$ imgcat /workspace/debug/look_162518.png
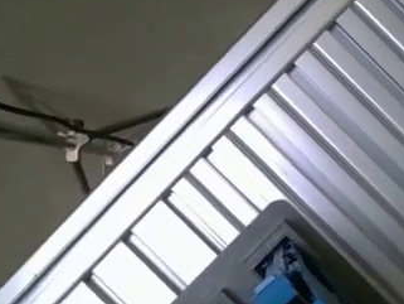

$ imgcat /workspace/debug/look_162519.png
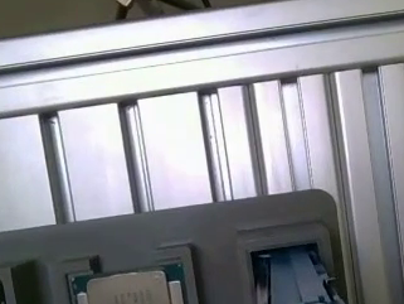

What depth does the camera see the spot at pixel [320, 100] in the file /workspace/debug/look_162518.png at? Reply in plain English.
From the look of it, the spot at pixel [320, 100] in the file /workspace/debug/look_162518.png is 13.4 in from the camera.

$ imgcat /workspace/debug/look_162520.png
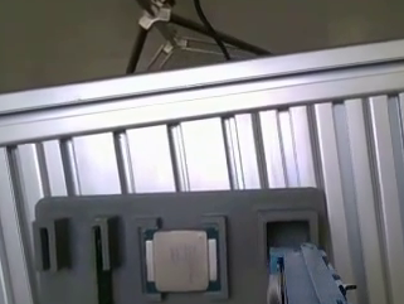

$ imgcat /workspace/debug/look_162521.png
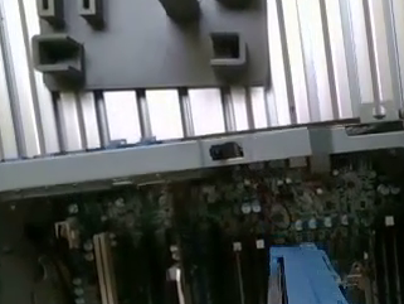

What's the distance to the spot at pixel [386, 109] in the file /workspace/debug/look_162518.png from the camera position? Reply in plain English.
Along the camera's viewing axis, the spot at pixel [386, 109] in the file /workspace/debug/look_162518.png is 13.0 in out.

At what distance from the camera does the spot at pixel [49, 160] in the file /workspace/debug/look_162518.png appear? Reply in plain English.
Along the camera's viewing axis, the spot at pixel [49, 160] in the file /workspace/debug/look_162518.png is 46.8 in out.

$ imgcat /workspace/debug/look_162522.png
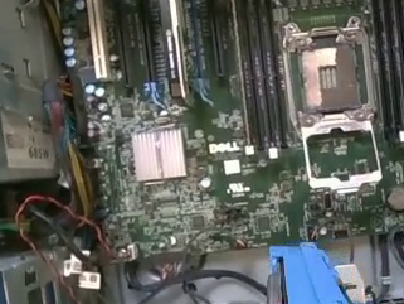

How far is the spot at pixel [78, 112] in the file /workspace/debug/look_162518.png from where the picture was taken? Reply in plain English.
The distance from the camera to the spot at pixel [78, 112] in the file /workspace/debug/look_162518.png comes out to 46.2 in.

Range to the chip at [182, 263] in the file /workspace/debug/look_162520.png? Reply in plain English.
In camera coordinates, the chip at [182, 263] in the file /workspace/debug/look_162520.png has a depth of 13.6 in.

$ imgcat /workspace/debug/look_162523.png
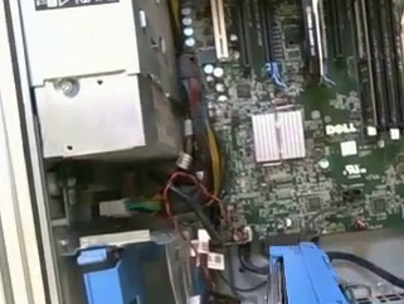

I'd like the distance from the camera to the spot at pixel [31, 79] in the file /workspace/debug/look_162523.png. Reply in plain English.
The spot at pixel [31, 79] in the file /workspace/debug/look_162523.png is at a depth of 12.8 in.

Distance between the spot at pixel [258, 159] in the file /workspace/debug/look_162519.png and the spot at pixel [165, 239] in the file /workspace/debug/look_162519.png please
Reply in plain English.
The real-world distance between the spot at pixel [258, 159] in the file /workspace/debug/look_162519.png and the spot at pixel [165, 239] in the file /workspace/debug/look_162519.png is approximately 2.4 in.

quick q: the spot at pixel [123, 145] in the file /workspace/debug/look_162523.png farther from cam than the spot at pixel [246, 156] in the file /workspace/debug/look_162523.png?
nope

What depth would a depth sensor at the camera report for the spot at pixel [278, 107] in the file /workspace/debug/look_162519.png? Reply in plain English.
The scene depth at the spot at pixel [278, 107] in the file /workspace/debug/look_162519.png is 9.8 in.

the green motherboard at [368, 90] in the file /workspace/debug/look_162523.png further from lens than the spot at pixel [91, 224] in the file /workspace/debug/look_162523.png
yep

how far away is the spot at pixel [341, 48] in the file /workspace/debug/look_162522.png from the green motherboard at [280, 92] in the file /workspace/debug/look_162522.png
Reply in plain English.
In the real scene, the green motherboard at [280, 92] in the file /workspace/debug/look_162522.png and the spot at pixel [341, 48] in the file /workspace/debug/look_162522.png are separated by 2.7 in, point to point.

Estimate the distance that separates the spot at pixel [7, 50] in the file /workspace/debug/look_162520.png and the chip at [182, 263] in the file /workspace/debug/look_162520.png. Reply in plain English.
The distance separating the spot at pixel [7, 50] in the file /workspace/debug/look_162520.png and the chip at [182, 263] in the file /workspace/debug/look_162520.png is roughly 41.2 in.

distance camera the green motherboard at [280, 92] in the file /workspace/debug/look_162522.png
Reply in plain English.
The green motherboard at [280, 92] in the file /workspace/debug/look_162522.png lies at roughly 17.9 in from the camera.

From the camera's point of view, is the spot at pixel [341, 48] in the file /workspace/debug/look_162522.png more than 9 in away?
yep

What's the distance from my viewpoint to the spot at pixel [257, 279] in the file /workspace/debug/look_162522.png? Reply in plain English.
The camera sees the spot at pixel [257, 279] in the file /workspace/debug/look_162522.png at a depth of 18.2 in.

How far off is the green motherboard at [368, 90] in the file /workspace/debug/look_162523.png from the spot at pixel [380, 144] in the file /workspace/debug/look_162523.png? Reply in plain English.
Taking depth into account, the spot at pixel [380, 144] in the file /workspace/debug/look_162523.png and the green motherboard at [368, 90] in the file /workspace/debug/look_162523.png are 2.0 in apart.

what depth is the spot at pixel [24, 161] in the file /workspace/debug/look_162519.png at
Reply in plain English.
The photo places the spot at pixel [24, 161] in the file /workspace/debug/look_162519.png at a depth of 10.3 in.

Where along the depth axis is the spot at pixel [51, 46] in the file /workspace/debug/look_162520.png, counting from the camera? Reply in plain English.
The distance from the camera to the spot at pixel [51, 46] in the file /workspace/debug/look_162520.png comes out to 48.6 in.

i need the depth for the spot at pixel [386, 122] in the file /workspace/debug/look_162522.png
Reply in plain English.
The spot at pixel [386, 122] in the file /workspace/debug/look_162522.png appears at a camera distance of 17.4 in.

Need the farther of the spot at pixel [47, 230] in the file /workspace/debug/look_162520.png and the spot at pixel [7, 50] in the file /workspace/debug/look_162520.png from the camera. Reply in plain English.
Between the spot at pixel [47, 230] in the file /workspace/debug/look_162520.png and the spot at pixel [7, 50] in the file /workspace/debug/look_162520.png, the one lying at greater depth is the spot at pixel [7, 50] in the file /workspace/debug/look_162520.png.

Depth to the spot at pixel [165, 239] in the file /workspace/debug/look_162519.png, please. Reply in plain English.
The estimated depth of the spot at pixel [165, 239] in the file /workspace/debug/look_162519.png from the camera is 9.6 in.

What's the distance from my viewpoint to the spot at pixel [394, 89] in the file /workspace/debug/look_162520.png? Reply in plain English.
From where the picture was taken, the spot at pixel [394, 89] in the file /workspace/debug/look_162520.png is about 14.0 in away.

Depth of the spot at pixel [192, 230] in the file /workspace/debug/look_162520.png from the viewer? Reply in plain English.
In camera coordinates, the spot at pixel [192, 230] in the file /workspace/debug/look_162520.png has a depth of 13.9 in.

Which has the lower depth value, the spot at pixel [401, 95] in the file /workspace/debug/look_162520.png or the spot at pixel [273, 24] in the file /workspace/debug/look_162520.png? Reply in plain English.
From the camera's viewpoint, the closer of the spot at pixel [401, 95] in the file /workspace/debug/look_162520.png and the spot at pixel [273, 24] in the file /workspace/debug/look_162520.png is the spot at pixel [401, 95] in the file /workspace/debug/look_162520.png.

